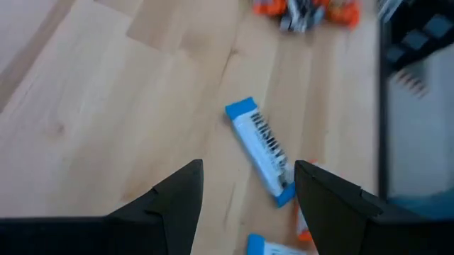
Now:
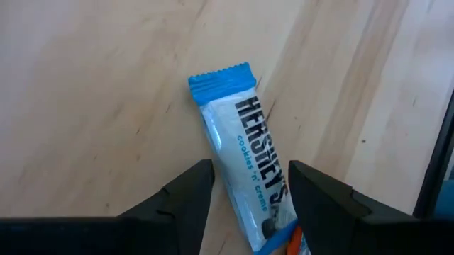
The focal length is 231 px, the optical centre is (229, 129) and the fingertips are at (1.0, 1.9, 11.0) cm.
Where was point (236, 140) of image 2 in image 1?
[253, 133]
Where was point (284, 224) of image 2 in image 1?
[289, 181]
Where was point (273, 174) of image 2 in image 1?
[278, 150]
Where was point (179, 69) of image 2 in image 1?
[218, 105]
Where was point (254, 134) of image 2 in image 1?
[263, 130]
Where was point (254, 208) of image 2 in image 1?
[269, 168]
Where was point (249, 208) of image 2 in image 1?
[266, 168]
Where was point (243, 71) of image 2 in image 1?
[250, 100]
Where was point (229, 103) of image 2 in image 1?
[247, 116]
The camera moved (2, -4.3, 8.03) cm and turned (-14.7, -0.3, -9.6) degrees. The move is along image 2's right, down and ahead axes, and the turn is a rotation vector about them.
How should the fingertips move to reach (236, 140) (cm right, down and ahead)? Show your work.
Match in image 1: (253, 133)
Lens distortion: small
Without the rotation = (253, 133) rotated by (14.7, 0.3, 9.6) degrees = (259, 77)
Parallax in y = 77 - 140 = -63 px
Pixels from centre = 77 - 129 = -52 px
Depth = (focal length × move down - pixels from centre × move ahead) / parallax = (231 × (-4.3) - (-52) × 8.03) / (-63) = (-993.3 - (-417.56)) / (-63) = -575.74 / (-63) = 9.1 cm
Right of the camera = (x - centre x) × depth / focal length = (236 - 229) × 9.1 / 231 = 0.3 cm
Down from the camera = (y - centre y) × depth / focal length = (140 - 129) × 9.1 / 231 = 0.4 cm
From the fingertips = (right, down, depth) - fingertips = (0.3, 0.4, 9.1) - (1.0, 1.9, 11.0) = (-0.7, -1.5, -1.9) cm
Would the fingertips close on that exact spot? no
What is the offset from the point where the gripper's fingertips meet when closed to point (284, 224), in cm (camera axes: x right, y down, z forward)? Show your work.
Match in image 1: (289, 181)
Lens distortion: small
Without the rotation = (289, 181) rotated by (14.7, 0.3, 9.6) degrees = (284, 130)
Parallax in y = 130 - 224 = -94 px
Pixels from centre = 130 - 129 = 1 px
Depth = (focal length × move down - pixels from centre × move ahead) / parallax = (231 × (-4.3) - 1 × 8.03) / (-94) = (-993.3 - 8.03) / (-94) = -1001.33 / (-94) = 10.7 cm
Right of the camera = (x - centre x) × depth / focal length = (284 - 229) × 10.7 / 231 = 2.5 cm
Down from the camera = (y - centre y) × depth / focal length = (224 - 129) × 10.7 / 231 = 4.4 cm
From the fingertips = (right, down, depth) - fingertips = (2.5, 4.4, 10.7) - (1.0, 1.9, 11.0) = (1.5, 2.5, -0.3) cm
Would the fingertips close on that exact spot? no
